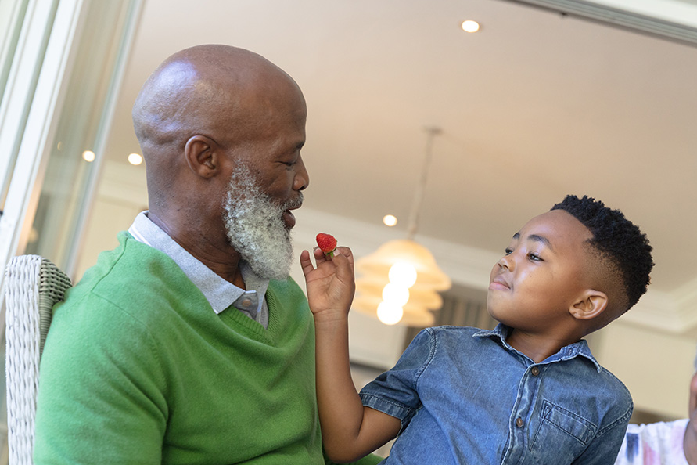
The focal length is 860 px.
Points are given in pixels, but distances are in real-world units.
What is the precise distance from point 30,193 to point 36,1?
1.27ft

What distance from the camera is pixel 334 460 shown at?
4.33ft

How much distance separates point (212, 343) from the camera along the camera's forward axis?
1.12 meters

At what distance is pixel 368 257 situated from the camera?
448 cm

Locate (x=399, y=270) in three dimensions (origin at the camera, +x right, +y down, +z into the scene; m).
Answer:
(0.26, 0.19, 4.34)

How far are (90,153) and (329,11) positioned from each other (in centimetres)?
193

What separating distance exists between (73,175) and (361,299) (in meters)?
2.74

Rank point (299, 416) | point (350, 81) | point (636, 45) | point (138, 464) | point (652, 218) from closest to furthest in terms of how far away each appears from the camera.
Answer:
point (138, 464), point (299, 416), point (636, 45), point (350, 81), point (652, 218)

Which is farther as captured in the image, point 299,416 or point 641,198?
point 641,198

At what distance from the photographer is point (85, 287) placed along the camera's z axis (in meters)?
1.07

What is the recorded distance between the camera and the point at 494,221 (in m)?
5.84

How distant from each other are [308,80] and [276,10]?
0.63 m

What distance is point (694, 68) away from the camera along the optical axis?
3.57 m

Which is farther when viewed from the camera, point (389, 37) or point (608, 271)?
point (389, 37)

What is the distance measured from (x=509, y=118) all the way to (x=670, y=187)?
43.2 inches

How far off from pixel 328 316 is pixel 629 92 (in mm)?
2982

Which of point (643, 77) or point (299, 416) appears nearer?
point (299, 416)

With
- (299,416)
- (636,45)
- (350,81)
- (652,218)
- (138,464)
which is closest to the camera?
(138,464)

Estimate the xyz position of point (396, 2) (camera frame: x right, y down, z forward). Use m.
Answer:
(0.20, -0.94, 3.55)

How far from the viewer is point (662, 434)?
2.43 m

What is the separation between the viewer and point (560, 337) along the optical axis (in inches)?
53.7

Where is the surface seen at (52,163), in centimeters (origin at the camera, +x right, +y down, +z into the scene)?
(-59, -14, 178)

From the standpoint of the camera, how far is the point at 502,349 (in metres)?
1.34
